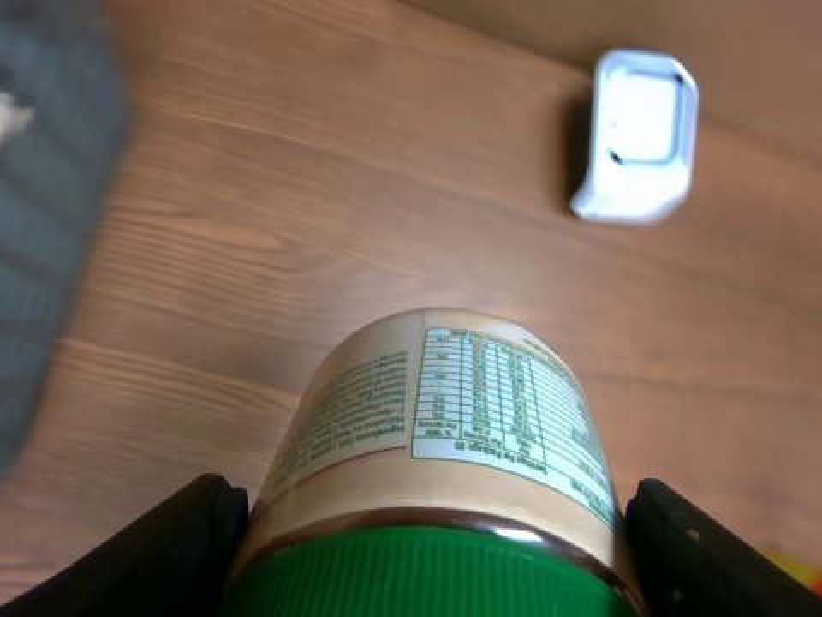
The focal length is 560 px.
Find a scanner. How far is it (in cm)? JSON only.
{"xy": [637, 132], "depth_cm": 47.5}
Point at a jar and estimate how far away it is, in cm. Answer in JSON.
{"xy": [451, 427], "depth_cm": 7.9}
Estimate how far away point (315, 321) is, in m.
0.473
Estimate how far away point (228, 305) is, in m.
0.460
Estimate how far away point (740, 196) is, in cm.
57.9
